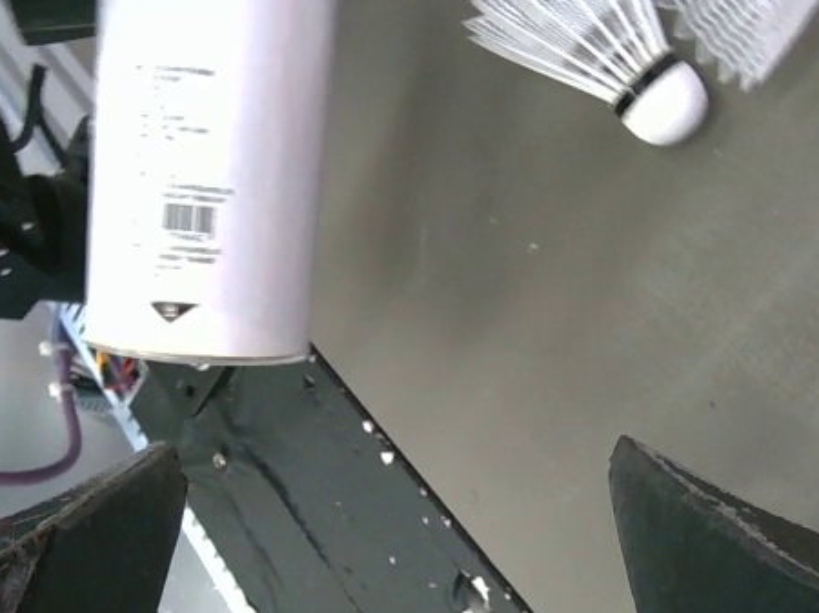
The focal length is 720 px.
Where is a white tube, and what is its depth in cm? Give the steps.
Position in the image: (212, 39)
Edges: (93, 133), (320, 144)
Size in the image = √((320 − 93)² + (144 − 133)²) = 227 px
Physical size ≈ 6.1 cm
Distance = focal length × physical size / size in the image = 720 × 6.1 / 227 = 19.3 cm
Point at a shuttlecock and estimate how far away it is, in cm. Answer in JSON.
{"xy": [568, 11], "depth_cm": 22.3}
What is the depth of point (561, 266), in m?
0.268
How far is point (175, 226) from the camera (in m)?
0.187
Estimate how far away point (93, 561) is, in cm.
10.5
